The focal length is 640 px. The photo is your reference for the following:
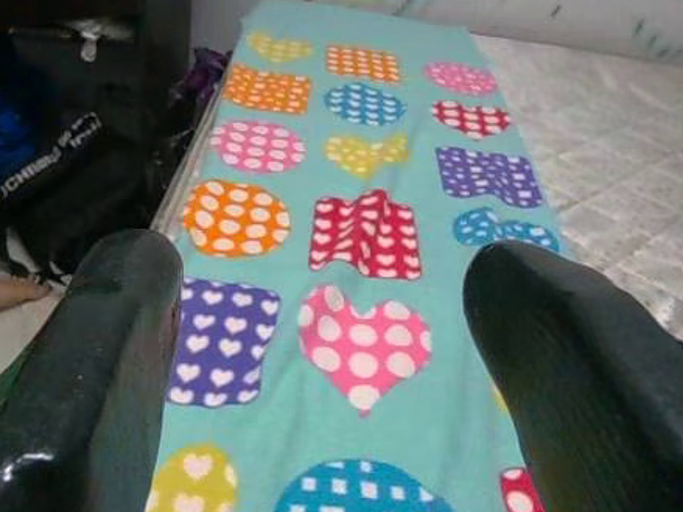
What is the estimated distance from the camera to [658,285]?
0.73 meters

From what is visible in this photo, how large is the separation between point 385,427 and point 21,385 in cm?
46.0

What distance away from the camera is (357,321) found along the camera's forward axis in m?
0.59

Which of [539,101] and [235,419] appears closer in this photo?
[235,419]

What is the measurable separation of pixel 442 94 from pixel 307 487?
0.77 m

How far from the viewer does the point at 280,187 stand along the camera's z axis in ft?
2.44

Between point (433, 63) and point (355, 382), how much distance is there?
796 mm

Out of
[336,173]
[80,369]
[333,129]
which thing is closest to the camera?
[80,369]

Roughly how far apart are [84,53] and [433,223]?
2.348 ft

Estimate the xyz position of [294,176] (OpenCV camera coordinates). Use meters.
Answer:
(-0.057, -0.097, 0.770)

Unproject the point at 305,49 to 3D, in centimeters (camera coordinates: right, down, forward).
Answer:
(-6.3, -36.5, 110.3)

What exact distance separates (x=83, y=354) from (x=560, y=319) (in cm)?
5.5

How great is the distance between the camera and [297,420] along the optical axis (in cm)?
48.9

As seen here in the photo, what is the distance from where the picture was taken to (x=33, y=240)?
1.12 m

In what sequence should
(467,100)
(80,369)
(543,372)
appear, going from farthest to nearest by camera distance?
(467,100) > (543,372) > (80,369)

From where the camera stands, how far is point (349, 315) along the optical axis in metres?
0.59

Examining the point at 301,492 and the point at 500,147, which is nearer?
the point at 301,492

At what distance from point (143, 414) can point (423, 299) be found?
56.2cm

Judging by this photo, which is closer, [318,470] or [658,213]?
[318,470]

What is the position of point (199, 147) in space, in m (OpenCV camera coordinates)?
(-0.179, -0.138, 0.786)

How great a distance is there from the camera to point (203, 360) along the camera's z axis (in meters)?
0.52

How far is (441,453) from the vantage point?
19.30 inches

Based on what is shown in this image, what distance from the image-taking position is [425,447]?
492 millimetres
